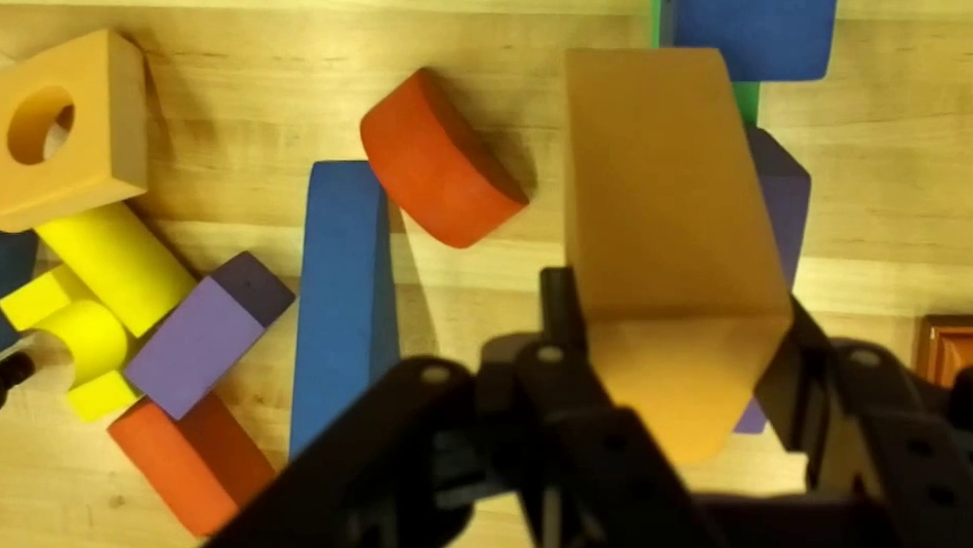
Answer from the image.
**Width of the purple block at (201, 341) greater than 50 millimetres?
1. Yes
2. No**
2

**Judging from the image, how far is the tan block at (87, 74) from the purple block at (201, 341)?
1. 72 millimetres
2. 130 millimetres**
2

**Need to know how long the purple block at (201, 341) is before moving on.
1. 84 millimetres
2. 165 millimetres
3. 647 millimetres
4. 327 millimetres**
1

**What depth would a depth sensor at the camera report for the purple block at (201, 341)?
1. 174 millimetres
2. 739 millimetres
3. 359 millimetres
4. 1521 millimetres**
3

